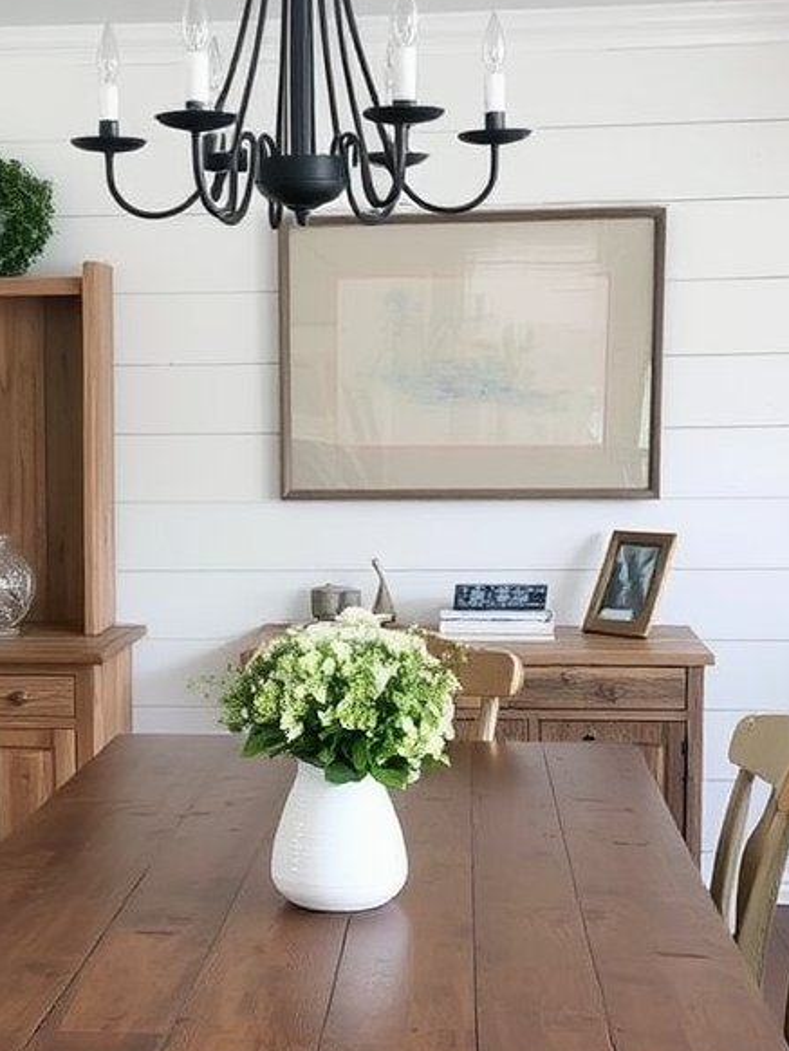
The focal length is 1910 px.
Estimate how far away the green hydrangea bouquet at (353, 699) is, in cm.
239.1
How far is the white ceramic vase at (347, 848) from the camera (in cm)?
249.4
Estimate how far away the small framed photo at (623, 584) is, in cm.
512.5
